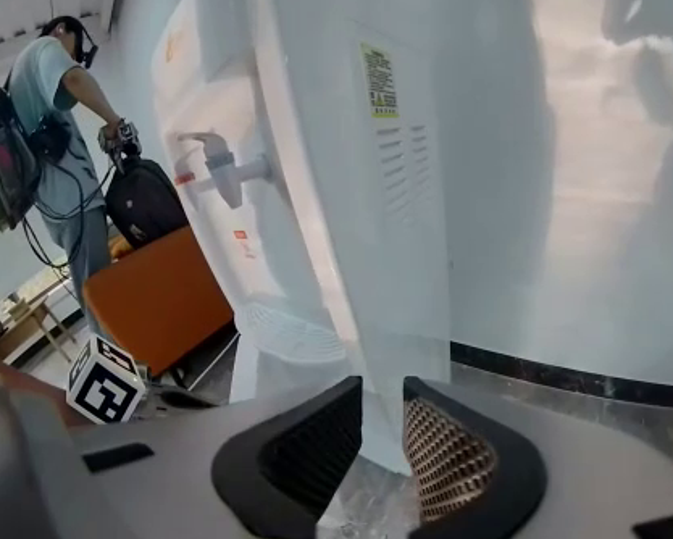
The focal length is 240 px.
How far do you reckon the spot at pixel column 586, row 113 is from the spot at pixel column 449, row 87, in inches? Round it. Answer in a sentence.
The segment joining the spot at pixel column 586, row 113 and the spot at pixel column 449, row 87 has a length of 8 inches.
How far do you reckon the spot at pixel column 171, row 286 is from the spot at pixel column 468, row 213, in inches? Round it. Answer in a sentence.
The segment joining the spot at pixel column 171, row 286 and the spot at pixel column 468, row 213 has a length of 33 inches.
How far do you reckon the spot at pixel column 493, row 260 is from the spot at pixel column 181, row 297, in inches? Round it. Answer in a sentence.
The segment joining the spot at pixel column 493, row 260 and the spot at pixel column 181, row 297 has a length of 34 inches.
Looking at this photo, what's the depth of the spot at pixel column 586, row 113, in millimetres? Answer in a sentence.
The distance between the lens and the spot at pixel column 586, row 113 is 192 millimetres.
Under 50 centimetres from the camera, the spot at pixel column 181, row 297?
Nope
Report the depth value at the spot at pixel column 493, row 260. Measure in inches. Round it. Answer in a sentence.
The spot at pixel column 493, row 260 lies at roughly 16 inches from the camera.
